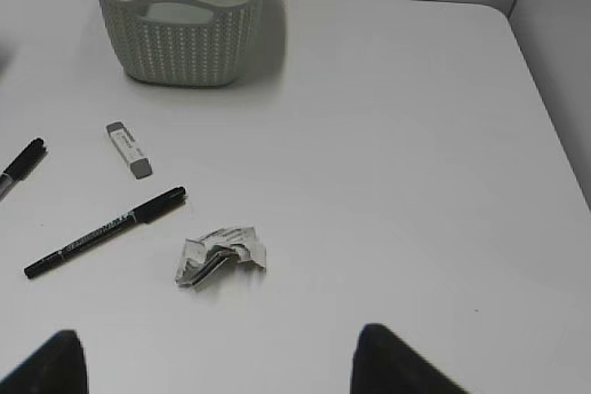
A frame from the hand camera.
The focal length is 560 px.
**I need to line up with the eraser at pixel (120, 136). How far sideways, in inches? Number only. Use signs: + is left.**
+3.2

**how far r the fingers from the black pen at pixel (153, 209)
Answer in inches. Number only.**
13.1

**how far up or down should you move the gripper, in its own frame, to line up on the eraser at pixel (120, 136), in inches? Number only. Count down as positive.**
+1.4

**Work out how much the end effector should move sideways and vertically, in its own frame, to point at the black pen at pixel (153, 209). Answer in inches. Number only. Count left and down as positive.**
+1.9, +3.0

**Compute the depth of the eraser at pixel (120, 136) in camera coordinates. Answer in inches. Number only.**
19.3

